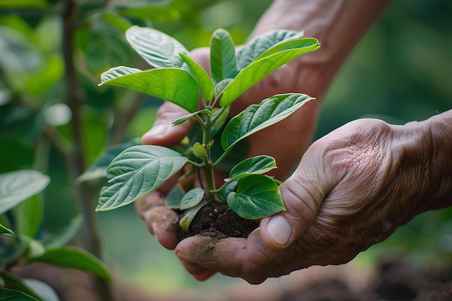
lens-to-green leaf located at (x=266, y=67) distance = 42.7 centimetres
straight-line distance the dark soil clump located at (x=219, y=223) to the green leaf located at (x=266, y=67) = 11.6 centimetres
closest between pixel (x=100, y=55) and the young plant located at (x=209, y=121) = The young plant located at (x=209, y=121)
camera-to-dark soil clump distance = 48.0 centimetres
